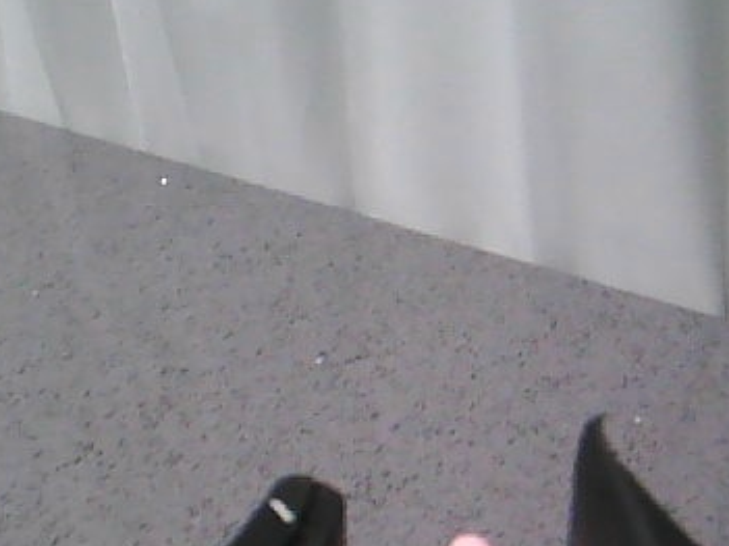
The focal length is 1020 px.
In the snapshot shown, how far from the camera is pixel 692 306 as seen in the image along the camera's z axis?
0.56m

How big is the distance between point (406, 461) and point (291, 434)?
59 mm

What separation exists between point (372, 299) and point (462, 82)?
13.5cm

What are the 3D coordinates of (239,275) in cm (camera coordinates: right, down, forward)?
(-7.4, 0.1, 61.5)

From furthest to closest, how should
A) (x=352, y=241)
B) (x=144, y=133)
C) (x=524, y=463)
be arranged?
(x=144, y=133)
(x=352, y=241)
(x=524, y=463)

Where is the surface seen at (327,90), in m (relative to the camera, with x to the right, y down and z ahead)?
(-0.023, -0.115, 0.644)

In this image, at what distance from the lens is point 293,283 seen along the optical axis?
0.60 meters

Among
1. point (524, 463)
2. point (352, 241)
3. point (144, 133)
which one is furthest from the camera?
point (144, 133)

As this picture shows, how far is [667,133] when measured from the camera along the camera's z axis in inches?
20.22

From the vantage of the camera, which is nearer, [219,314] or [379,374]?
[379,374]

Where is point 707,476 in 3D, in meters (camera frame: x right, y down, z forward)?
(0.153, 0.091, 0.449)

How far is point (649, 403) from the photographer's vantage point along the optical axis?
1.616 feet

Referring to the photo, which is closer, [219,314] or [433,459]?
[433,459]

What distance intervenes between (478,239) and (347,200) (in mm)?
100

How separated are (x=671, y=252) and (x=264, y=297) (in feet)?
0.76

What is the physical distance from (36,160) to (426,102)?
31.8 centimetres

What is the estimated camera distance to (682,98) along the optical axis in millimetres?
502

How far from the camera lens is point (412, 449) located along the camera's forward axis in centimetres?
47.7

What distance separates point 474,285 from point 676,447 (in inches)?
6.52

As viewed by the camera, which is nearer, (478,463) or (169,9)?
(478,463)

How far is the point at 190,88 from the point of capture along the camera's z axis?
0.70 metres

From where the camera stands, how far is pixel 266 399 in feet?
1.69

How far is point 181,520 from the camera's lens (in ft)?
1.47
